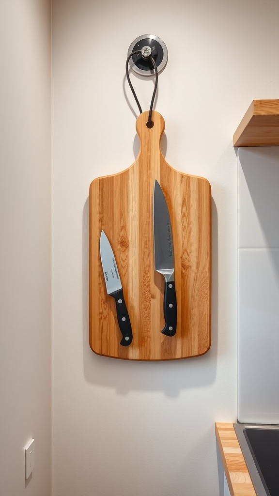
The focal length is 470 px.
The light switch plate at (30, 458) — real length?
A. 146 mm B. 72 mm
B

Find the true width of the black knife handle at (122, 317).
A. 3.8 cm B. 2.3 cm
B

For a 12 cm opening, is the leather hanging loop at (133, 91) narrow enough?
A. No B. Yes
B

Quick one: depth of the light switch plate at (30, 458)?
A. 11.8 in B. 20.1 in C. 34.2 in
C

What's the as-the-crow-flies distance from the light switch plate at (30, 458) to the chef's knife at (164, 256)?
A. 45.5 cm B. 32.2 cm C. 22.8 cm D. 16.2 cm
A

